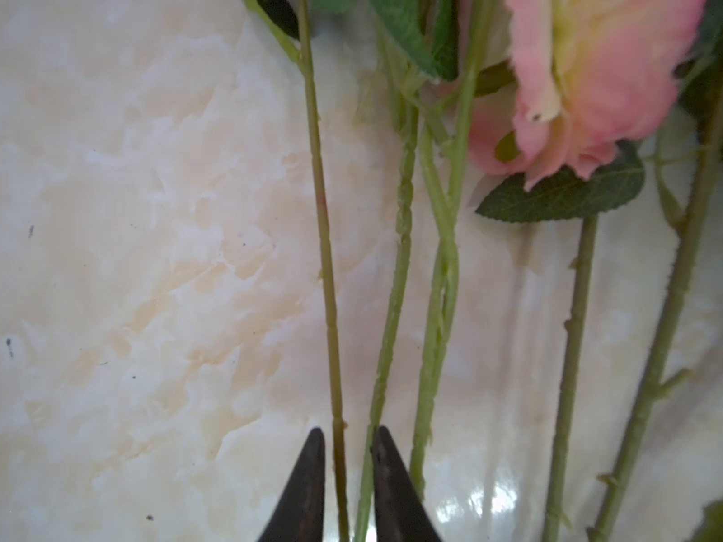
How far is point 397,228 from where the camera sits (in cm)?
12.4

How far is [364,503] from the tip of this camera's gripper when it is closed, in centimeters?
4.3

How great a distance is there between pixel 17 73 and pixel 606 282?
0.871 ft

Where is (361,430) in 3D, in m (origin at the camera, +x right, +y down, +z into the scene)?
(-0.001, 0.060, 0.121)

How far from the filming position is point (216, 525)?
12.0cm

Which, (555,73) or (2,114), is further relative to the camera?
(2,114)

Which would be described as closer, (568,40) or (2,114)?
(568,40)

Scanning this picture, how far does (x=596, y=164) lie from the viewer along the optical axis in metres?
0.09

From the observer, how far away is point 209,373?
0.12 metres

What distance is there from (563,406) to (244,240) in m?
0.14

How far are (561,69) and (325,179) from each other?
3.20 inches

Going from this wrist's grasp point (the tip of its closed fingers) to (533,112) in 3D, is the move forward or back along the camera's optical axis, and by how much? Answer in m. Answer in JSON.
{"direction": "back", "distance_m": 0.018}

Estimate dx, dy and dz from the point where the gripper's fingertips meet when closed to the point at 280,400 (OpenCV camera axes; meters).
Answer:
(-0.027, -0.001, 0.028)

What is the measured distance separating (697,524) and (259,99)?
22.8 centimetres

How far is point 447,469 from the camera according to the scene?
0.12m

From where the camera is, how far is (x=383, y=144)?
125 mm

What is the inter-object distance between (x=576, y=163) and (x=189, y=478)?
17.3 cm

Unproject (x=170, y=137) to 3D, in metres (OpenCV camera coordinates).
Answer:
(-0.083, -0.054, 0.128)

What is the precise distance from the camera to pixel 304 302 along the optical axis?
0.405 ft

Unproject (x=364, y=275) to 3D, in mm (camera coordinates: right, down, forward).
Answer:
(1, 2, 124)

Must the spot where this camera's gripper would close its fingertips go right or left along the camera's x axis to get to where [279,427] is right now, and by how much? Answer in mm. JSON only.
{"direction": "left", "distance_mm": 28}

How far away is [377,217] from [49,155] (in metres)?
0.15

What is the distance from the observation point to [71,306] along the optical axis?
0.12 meters

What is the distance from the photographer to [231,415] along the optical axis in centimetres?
12.2
